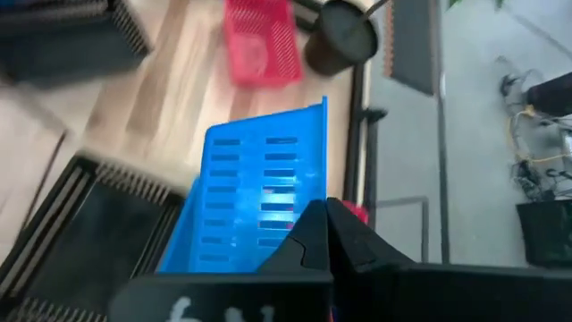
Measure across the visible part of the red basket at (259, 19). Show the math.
Real span ~ 11.5 cm
Edge pixels: (227, 46), (294, 37)
Apparent span = sqrt((294 - 227)**2 + (46 - 37)**2) = 68 px
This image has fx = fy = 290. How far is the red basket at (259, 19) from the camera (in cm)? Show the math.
Depth = focal length * real span / apparent span = 290 * 11.5 / 68 = 49.0 cm
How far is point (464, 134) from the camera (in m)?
2.118
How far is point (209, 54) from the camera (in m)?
0.464
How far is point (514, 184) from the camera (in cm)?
226.4
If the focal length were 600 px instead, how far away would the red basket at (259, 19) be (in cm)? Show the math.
Depth = focal length * real span / apparent span = 600 * 11.5 / 68 = 101.5 cm
